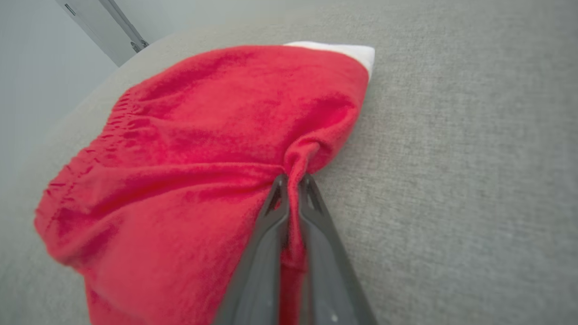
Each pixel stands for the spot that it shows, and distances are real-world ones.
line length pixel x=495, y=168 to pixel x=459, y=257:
1.6 inches.
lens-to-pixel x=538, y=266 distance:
2.9 inches.
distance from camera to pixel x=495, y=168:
3.7 inches.
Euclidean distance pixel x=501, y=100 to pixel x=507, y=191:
2.0 inches.
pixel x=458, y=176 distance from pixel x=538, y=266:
1.5 inches.
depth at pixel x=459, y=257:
3.2 inches.
